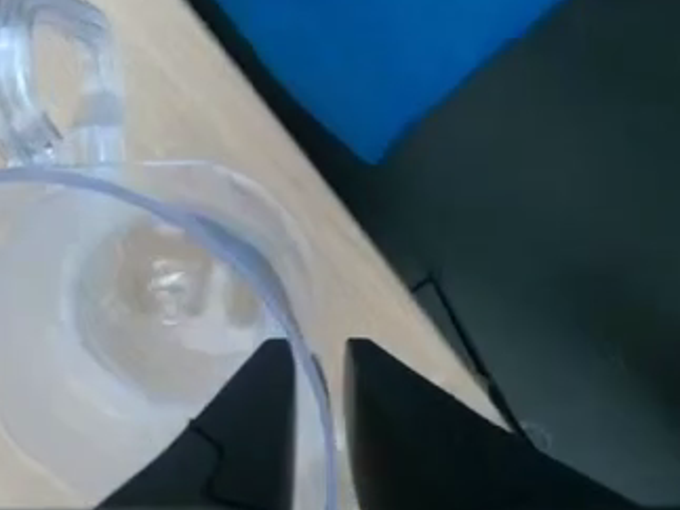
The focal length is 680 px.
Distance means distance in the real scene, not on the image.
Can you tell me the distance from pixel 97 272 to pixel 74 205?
1.7 cm

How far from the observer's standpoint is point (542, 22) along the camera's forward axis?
291mm

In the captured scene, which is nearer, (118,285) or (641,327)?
(118,285)

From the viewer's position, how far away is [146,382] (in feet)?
0.530

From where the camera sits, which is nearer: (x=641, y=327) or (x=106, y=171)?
(x=106, y=171)

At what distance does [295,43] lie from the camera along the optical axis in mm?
282

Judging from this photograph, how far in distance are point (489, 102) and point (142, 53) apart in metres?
0.182

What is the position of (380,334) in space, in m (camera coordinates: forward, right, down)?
(0.164, 0.009, 0.019)

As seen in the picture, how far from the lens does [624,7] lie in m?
0.290

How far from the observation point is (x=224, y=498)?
5.9cm

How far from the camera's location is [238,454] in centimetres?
6.8

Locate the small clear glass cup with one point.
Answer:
(45, 355)

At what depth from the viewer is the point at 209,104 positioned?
15.1cm

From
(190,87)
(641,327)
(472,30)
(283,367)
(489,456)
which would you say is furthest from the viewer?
(641,327)

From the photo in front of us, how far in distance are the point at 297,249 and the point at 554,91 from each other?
0.594 feet

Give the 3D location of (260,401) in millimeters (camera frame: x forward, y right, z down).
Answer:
(81, -10, 18)

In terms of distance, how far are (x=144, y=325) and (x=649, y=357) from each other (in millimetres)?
240

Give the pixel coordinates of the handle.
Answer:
[34, 60]

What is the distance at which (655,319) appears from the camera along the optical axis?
0.312m
